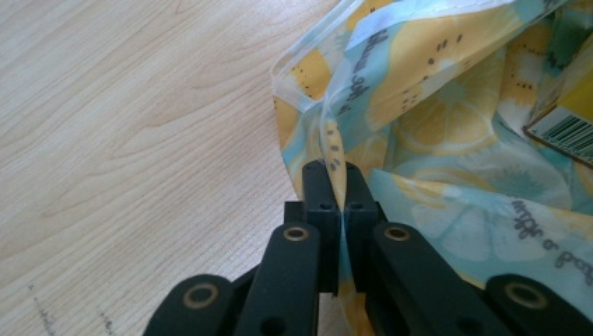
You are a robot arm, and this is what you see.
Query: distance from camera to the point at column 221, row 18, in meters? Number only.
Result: 0.17
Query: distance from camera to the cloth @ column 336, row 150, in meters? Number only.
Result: 0.09
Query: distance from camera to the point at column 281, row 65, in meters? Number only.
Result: 0.14
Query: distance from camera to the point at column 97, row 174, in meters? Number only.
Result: 0.15
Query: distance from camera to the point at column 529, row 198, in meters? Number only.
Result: 0.10
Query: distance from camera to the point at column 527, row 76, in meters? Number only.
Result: 0.13
